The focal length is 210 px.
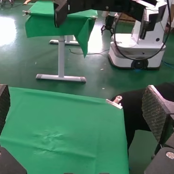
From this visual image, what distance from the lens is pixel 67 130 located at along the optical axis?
756 millimetres

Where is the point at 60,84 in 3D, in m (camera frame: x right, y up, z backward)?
(-0.324, 0.027, -2.487)

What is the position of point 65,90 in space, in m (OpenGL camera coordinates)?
(-0.252, -0.040, -2.401)

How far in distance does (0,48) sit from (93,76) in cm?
159.2

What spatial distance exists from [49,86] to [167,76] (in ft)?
5.008

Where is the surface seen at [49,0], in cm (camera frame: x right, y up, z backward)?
(-41.4, 96.2, -225.3)

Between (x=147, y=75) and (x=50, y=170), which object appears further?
(x=147, y=75)

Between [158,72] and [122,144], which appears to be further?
[158,72]

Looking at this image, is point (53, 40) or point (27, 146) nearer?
point (27, 146)

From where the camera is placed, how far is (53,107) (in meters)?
0.844

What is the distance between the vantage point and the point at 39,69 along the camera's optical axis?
2763 millimetres

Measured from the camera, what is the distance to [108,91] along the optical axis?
2.447 metres

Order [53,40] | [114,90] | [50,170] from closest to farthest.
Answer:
[50,170] < [114,90] < [53,40]

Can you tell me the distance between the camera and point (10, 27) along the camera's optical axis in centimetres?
382.9

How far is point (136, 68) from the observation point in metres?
2.858

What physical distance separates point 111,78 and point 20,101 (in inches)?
76.74

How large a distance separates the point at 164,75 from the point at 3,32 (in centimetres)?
278.4

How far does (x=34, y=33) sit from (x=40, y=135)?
1373 mm

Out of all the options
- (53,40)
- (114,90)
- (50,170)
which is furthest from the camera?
(53,40)

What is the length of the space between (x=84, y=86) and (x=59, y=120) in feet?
5.647

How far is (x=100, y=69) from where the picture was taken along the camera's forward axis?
113.42 inches

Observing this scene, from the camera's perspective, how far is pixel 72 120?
2.616ft

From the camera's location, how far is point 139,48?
2620 mm
